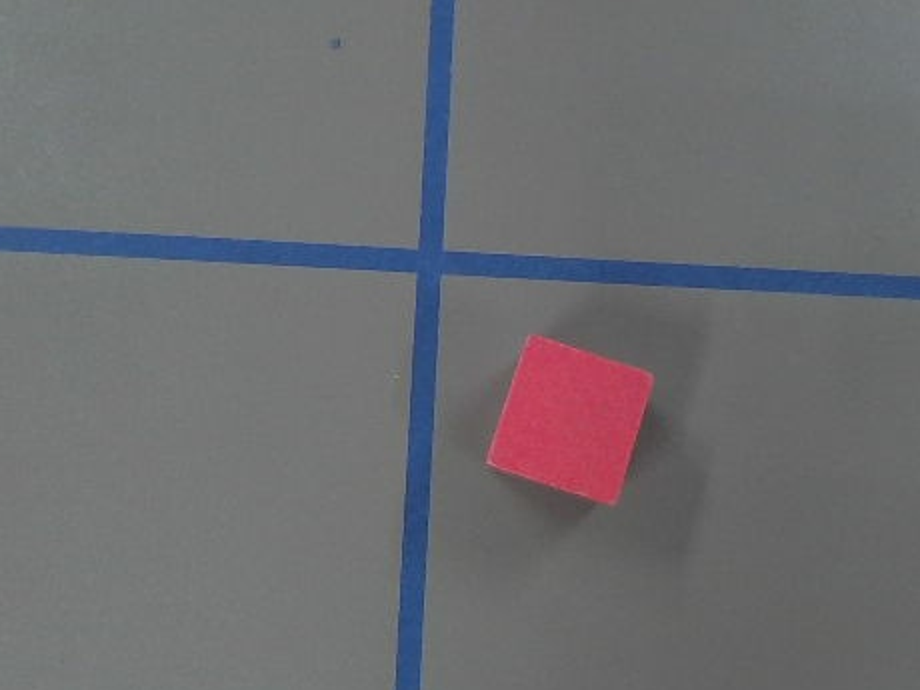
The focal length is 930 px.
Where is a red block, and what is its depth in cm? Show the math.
Pixel: (573, 413)
Opposite edges: (506, 398), (635, 440)
Apparent size = √((635 − 506)² + (440 − 398)²) = 136 px
Actual size ≈ 5.0 cm
Distance from the camera = focal length × actual size / apparent size = 930 × 5.0 / 136 = 34.2 cm
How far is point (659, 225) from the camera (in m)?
0.397
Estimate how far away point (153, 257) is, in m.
0.382
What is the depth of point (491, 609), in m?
0.381
